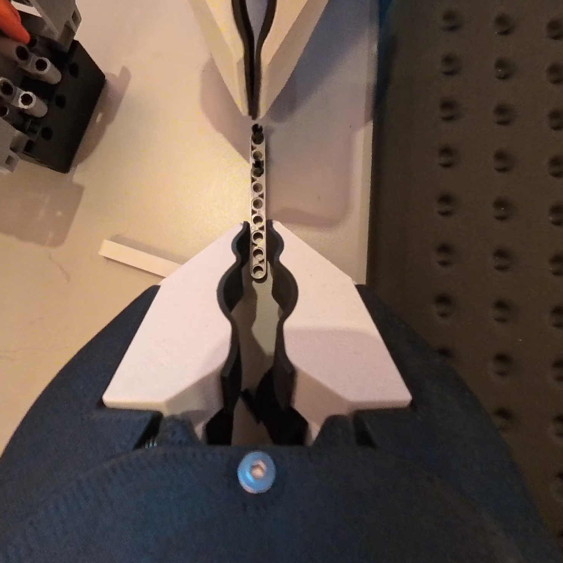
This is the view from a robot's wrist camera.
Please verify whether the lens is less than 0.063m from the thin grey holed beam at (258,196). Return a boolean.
False
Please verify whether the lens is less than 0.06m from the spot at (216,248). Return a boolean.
False
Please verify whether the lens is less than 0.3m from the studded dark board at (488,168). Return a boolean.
True
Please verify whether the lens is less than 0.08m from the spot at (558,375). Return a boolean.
False
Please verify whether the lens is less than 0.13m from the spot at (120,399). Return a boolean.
True
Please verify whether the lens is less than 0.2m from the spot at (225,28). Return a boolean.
True
